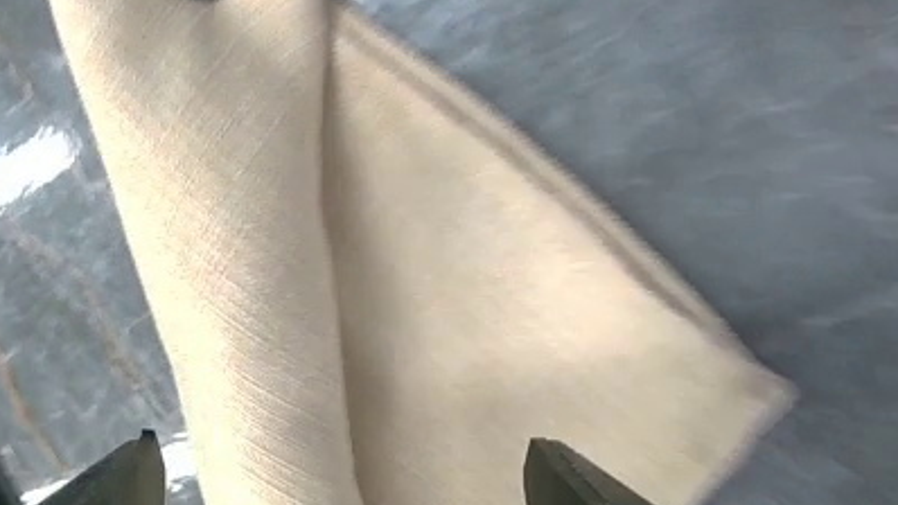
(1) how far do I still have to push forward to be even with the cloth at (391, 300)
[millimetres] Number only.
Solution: 60
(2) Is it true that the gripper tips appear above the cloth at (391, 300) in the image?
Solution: no
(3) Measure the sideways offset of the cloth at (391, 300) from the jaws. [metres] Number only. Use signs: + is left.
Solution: -0.011
